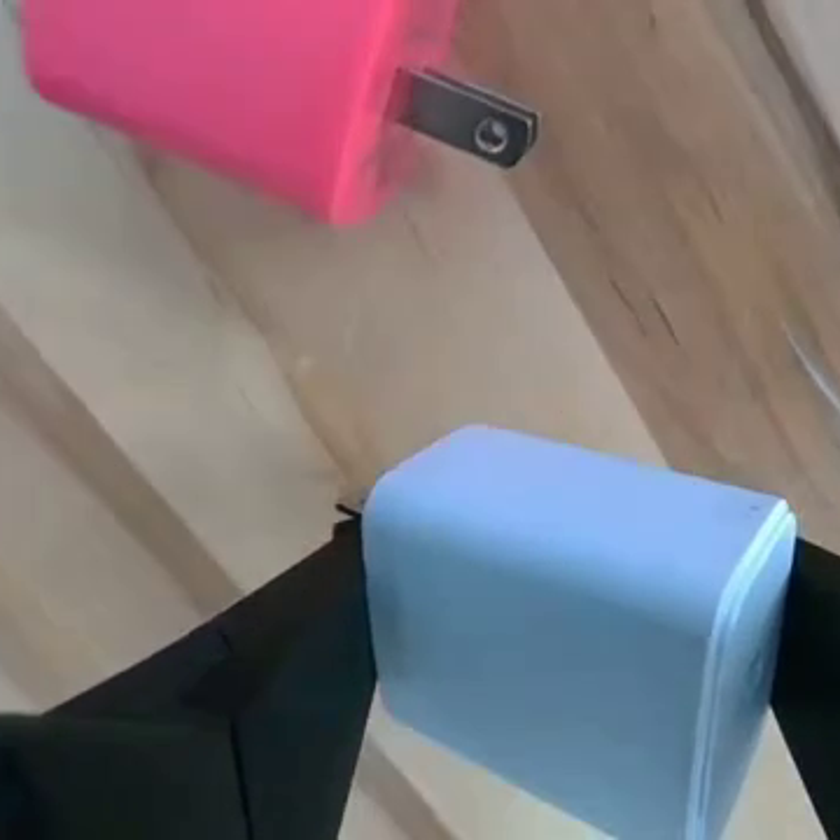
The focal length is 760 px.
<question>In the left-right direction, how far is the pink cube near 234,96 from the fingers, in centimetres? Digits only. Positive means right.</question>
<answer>-3.9</answer>
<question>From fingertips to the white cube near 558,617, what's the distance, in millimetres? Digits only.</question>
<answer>28</answer>
